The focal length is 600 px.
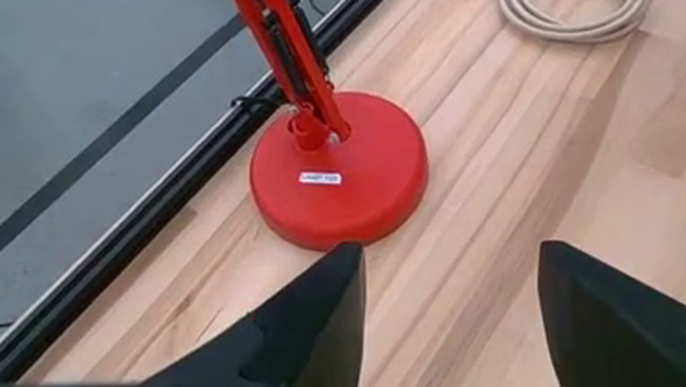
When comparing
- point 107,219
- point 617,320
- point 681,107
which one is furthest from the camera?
point 107,219

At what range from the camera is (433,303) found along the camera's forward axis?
0.43 metres

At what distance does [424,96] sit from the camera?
54.4cm

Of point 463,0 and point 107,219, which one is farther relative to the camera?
point 107,219

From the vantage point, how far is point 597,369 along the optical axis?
3.15 inches

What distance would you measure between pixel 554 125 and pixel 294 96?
0.23m

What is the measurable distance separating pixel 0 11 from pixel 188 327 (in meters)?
2.29

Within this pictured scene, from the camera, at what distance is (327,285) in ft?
0.29

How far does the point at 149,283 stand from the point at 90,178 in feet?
4.55

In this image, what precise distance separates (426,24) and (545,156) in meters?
0.20

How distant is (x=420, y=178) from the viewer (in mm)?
472

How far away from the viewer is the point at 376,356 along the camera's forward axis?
1.369 feet

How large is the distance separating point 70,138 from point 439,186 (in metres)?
1.64

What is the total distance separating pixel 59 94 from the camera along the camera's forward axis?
1.98 metres

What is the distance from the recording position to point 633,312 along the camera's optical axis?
7.3 centimetres

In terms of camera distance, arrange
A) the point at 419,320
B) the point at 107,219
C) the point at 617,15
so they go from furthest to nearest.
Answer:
the point at 107,219 → the point at 617,15 → the point at 419,320

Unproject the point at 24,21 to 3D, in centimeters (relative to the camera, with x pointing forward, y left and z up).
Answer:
(223.7, 114.2, 62.6)

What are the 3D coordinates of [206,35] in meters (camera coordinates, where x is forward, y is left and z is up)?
(2.029, 0.452, 0.531)

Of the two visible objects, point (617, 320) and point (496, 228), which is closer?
point (617, 320)

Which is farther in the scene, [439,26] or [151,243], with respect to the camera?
[439,26]

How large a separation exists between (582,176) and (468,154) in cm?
9.5

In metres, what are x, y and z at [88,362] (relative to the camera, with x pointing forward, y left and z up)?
(0.456, 0.183, -0.122)

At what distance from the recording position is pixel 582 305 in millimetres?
83
